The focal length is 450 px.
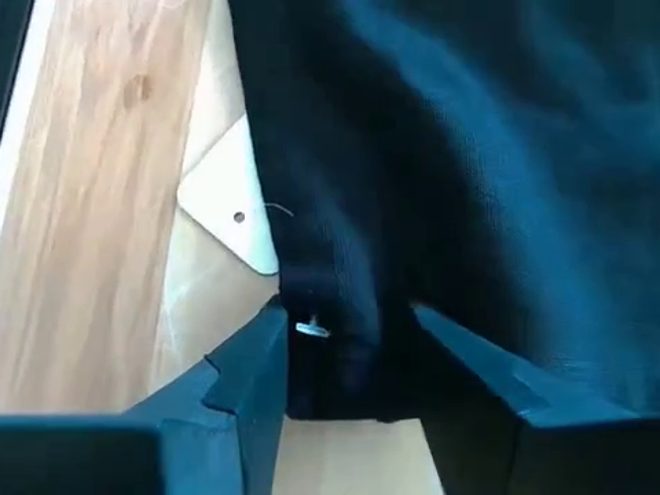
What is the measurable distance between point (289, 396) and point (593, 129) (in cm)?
10.9

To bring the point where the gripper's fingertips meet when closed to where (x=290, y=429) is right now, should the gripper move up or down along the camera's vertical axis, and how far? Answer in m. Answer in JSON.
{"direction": "down", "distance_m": 0.025}

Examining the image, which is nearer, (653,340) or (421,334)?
(421,334)

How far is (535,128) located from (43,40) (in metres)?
0.137

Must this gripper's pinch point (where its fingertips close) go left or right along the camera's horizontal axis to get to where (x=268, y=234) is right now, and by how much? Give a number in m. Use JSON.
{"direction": "left", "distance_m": 0.021}

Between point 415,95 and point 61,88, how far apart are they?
0.306 ft

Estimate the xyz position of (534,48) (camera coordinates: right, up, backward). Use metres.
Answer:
(0.057, 0.056, -0.126)

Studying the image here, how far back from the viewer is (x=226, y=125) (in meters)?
0.117

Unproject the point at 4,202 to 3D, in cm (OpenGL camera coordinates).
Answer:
(-8.3, 1.1, -10.9)

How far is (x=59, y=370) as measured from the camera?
10.3 cm

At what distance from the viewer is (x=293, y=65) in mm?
121

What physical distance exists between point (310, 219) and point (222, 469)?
0.075m

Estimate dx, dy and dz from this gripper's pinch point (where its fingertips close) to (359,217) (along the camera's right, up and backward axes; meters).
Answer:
(0.002, 0.026, -0.007)

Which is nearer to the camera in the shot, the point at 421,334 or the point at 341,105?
the point at 421,334

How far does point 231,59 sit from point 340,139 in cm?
3.8

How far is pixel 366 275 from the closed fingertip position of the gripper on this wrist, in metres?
0.012

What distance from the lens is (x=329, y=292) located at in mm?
107

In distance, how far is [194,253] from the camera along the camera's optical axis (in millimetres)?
111

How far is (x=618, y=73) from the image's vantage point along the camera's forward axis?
130mm

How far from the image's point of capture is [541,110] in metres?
0.126

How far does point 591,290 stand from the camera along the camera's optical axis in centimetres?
11.8

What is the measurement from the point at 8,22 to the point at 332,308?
0.381ft

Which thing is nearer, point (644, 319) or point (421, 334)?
point (421, 334)

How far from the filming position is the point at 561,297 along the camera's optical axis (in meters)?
0.112

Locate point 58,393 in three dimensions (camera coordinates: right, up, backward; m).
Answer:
(-0.065, -0.035, -0.103)
